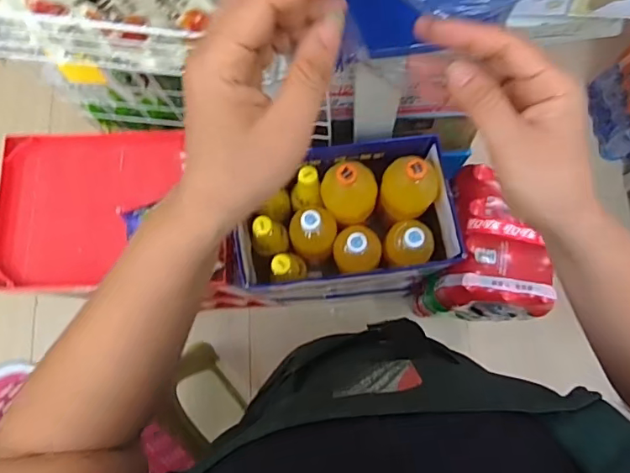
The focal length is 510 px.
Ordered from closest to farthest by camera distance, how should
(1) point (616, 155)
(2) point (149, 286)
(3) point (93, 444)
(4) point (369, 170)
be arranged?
(2) point (149, 286) < (3) point (93, 444) < (4) point (369, 170) < (1) point (616, 155)

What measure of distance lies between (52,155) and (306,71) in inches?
27.51

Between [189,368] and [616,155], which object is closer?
[189,368]

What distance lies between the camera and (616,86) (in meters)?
1.371

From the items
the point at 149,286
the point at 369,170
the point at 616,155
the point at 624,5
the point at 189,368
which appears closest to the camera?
the point at 149,286

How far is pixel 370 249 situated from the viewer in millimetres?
816

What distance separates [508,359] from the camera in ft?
4.482

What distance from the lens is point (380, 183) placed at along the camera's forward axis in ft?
2.615

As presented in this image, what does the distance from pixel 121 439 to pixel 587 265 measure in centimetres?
30.6

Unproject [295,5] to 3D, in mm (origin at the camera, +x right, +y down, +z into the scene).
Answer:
(-9, -106, 228)

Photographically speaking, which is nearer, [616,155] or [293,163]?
[293,163]

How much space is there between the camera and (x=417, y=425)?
0.258 m

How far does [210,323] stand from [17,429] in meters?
1.102

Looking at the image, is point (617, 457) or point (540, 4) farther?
point (540, 4)

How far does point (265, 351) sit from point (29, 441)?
117.6 centimetres

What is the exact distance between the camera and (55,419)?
12.32 inches

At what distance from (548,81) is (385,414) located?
0.638 feet

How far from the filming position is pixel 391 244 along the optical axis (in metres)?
0.812

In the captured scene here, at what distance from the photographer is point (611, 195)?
1.515m

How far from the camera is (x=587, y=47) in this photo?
134.8 centimetres

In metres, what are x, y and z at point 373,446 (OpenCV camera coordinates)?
(0.029, 0.101, 0.254)

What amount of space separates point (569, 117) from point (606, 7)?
1.098 ft

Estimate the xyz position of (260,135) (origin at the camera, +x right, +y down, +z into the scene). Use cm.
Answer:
(-2.5, -4.7, 23.5)
